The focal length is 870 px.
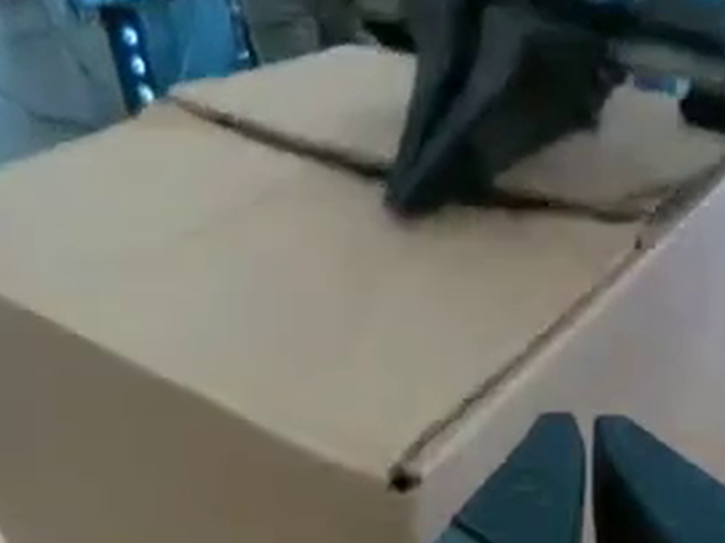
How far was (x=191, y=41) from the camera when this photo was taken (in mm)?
3933

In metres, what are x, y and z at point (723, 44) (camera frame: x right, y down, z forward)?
(0.113, -0.072, 0.260)

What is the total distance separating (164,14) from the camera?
3.847 metres

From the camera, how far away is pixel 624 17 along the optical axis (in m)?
0.278

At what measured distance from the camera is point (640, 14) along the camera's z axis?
27.6 centimetres

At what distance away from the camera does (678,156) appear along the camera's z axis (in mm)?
274

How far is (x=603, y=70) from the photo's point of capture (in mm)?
286

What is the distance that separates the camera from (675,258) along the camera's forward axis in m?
0.243

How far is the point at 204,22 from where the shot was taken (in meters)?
3.938

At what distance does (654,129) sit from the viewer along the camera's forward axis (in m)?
0.294
